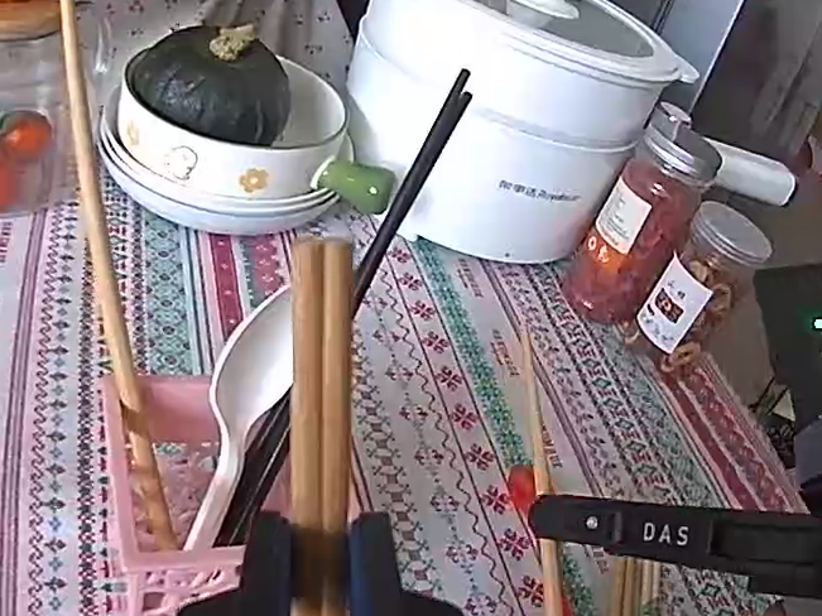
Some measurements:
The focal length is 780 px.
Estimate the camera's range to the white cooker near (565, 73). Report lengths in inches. approximately 16.9 inches
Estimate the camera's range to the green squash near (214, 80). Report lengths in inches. approximately 17.3 inches
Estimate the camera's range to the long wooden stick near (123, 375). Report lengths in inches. approximately 9.7 inches
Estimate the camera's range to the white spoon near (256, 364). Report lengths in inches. approximately 10.1 inches
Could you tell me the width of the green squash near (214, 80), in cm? approximately 10.0 centimetres
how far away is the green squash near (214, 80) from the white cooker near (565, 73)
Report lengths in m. approximately 0.209 metres
